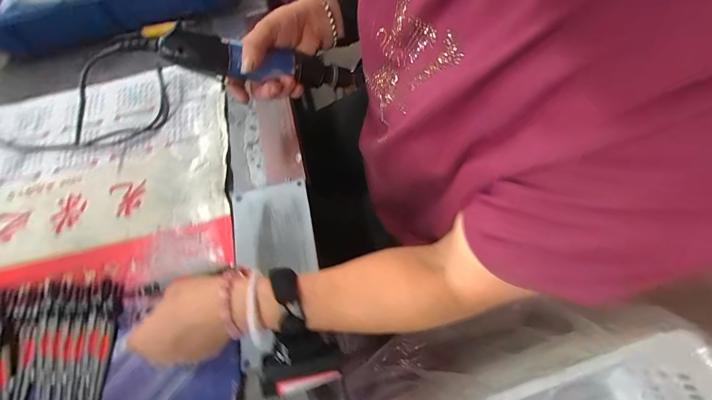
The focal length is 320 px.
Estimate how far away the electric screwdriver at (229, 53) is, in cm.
36.1
